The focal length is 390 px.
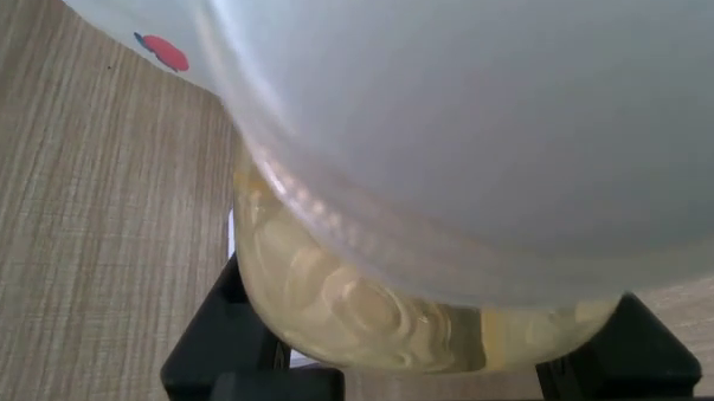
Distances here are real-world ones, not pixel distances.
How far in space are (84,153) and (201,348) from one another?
17.7cm

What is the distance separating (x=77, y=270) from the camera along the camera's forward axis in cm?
17.8

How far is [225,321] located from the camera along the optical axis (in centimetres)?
8.0

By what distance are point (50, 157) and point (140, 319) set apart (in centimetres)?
9.3

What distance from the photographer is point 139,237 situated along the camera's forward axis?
197 millimetres

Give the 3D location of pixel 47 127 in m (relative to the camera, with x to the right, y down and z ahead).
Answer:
(-0.157, -0.037, 0.199)

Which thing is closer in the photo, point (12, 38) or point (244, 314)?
point (244, 314)

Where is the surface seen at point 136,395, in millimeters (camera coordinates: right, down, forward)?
(-95, 85, 168)

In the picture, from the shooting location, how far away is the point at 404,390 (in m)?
0.205

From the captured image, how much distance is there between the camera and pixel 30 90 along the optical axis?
20.3cm

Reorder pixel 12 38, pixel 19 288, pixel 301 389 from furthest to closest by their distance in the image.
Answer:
pixel 12 38, pixel 19 288, pixel 301 389

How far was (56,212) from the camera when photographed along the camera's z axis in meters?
0.185

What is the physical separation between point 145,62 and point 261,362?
0.237 meters

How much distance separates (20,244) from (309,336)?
0.570 ft

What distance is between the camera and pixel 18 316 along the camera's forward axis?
162mm

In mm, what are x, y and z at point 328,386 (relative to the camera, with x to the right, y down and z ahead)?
(-5, 31, 65)

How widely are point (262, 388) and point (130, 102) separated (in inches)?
8.58

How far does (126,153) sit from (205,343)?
0.578 ft

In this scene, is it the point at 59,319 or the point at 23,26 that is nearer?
the point at 59,319

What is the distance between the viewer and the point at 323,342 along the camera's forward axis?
6.8cm

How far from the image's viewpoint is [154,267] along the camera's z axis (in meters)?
0.195

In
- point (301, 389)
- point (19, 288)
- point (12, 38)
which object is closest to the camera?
point (301, 389)

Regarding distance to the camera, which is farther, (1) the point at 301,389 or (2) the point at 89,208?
(2) the point at 89,208
